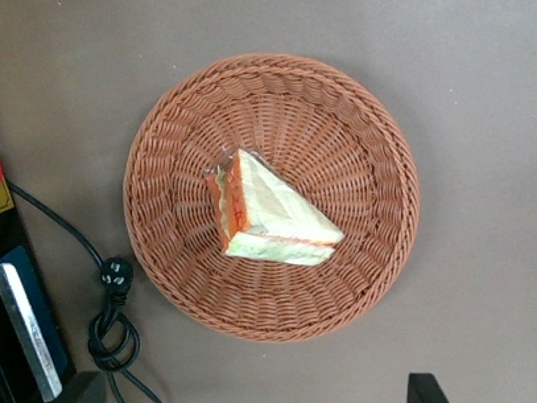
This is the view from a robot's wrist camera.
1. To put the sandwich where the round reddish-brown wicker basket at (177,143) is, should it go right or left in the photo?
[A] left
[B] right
A
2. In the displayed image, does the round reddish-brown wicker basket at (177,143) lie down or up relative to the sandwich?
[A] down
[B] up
B
